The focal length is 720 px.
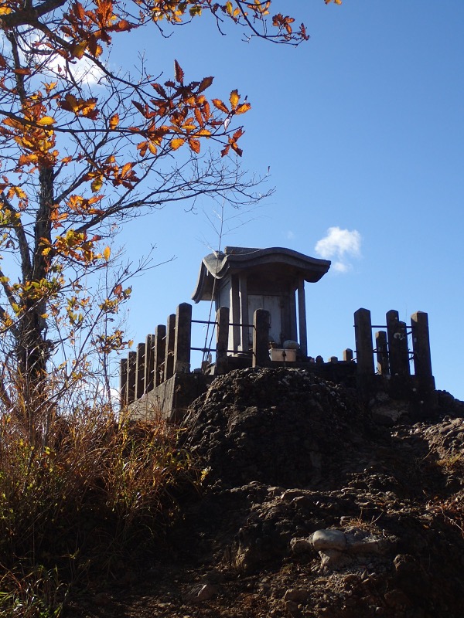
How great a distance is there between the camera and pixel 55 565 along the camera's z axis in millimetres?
4465

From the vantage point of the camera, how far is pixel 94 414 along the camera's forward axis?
557 cm

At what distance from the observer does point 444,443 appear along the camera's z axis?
6410 millimetres

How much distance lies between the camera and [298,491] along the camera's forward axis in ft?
15.7

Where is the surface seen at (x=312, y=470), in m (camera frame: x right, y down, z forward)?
(0.61, 1.23, 5.44)

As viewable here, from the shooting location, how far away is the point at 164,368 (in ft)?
29.9

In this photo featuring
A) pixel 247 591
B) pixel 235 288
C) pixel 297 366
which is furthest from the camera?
pixel 235 288

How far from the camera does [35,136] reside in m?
4.69

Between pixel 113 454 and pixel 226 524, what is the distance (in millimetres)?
1106

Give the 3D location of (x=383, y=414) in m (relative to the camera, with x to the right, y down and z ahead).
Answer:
(1.84, 1.28, 8.75)

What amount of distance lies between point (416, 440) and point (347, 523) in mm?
2624

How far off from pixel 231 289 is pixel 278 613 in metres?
9.41

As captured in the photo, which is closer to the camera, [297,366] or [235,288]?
[297,366]

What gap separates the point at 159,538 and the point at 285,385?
1.89 metres

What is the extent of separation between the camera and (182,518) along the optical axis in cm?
502

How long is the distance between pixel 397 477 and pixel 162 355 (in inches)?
188

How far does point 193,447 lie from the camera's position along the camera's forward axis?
569 cm

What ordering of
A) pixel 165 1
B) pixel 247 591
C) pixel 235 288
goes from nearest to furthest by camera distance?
pixel 247 591, pixel 165 1, pixel 235 288

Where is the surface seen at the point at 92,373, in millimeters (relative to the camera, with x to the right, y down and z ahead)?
(-1144, 529, 5891)

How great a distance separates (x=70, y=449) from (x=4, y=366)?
84 centimetres

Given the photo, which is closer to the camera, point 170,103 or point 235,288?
point 170,103

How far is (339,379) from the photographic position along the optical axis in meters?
9.37
